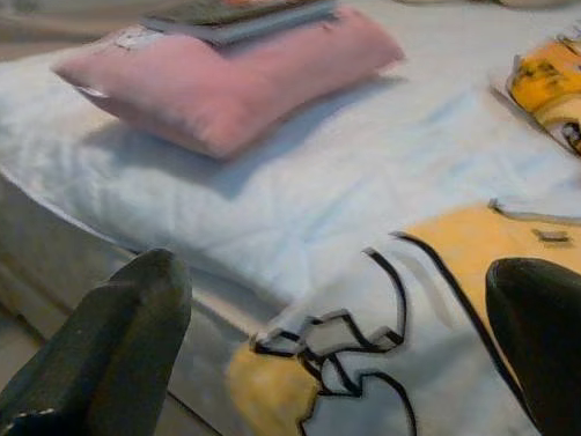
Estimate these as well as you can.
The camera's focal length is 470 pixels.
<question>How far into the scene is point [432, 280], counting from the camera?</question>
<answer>Close to 28.0 cm.</answer>
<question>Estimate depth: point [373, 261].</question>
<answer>Roughly 30.4 cm.</answer>
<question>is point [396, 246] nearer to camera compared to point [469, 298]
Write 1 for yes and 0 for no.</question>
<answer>0</answer>
